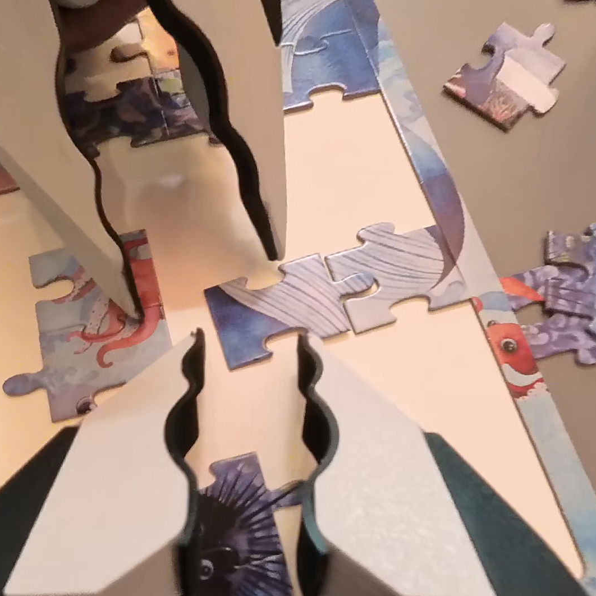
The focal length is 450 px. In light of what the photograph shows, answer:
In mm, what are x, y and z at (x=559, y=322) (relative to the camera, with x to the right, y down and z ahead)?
(97, 11, 183)

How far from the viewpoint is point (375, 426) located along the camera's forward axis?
93 mm

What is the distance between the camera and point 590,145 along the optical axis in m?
0.220

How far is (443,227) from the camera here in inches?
7.72

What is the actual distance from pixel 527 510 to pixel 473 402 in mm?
40

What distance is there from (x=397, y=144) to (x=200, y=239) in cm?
9.4

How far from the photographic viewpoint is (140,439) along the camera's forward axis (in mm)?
84

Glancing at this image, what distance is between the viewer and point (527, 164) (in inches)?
8.38

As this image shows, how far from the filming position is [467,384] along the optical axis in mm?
169

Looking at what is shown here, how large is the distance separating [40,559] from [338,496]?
0.048 m

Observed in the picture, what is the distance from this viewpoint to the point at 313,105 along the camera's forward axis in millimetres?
216

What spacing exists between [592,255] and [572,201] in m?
0.026

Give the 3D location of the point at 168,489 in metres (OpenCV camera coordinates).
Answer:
(-0.023, 0.033, 0.072)

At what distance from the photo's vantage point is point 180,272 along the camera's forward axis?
177mm

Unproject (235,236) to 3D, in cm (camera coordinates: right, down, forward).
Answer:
(-2.6, -2.3, 18.5)

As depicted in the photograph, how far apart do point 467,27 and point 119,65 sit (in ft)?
0.523

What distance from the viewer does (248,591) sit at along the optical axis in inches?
5.13
